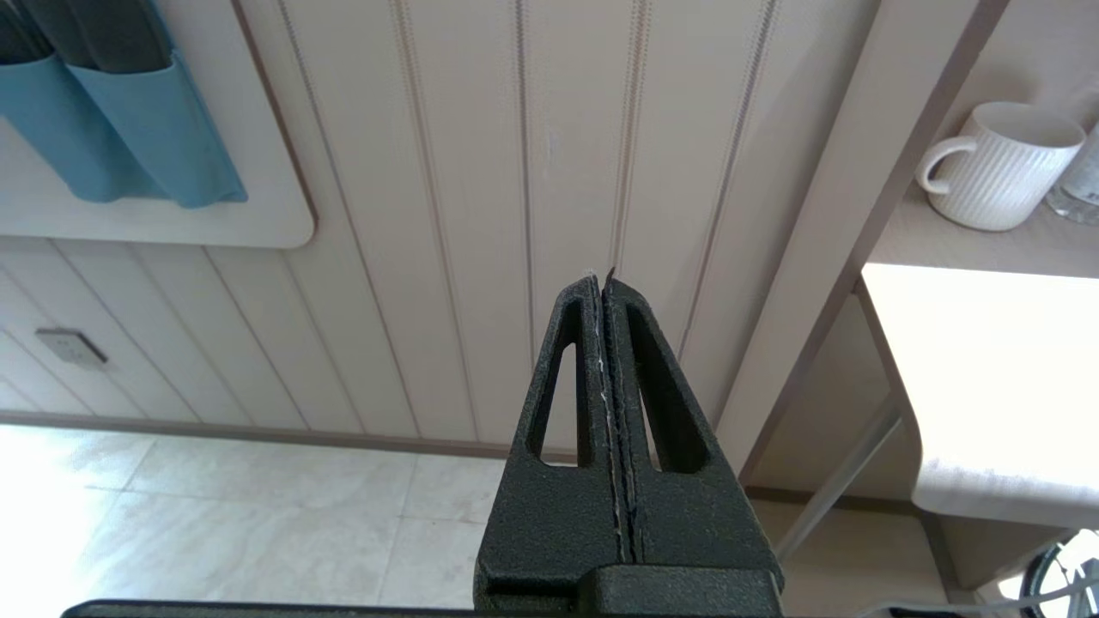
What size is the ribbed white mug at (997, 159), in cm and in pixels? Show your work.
Physical size ≈ 8.9 cm
Opposite edges: (961, 132), (1044, 195)
Apparent size = √((1044 - 961)² + (195 - 132)²) = 104 px
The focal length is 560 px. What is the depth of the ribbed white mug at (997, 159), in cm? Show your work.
Distance from the camera = focal length · physical size / apparent size = 560 · 8.9 / 104 = 47.9 cm
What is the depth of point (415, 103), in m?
0.591
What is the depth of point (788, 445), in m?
0.976
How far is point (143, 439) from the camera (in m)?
1.120
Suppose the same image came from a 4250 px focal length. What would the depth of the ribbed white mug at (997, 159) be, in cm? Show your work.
Distance from the camera = focal length · physical size / apparent size = 4250 · 8.9 / 104 = 363.7 cm
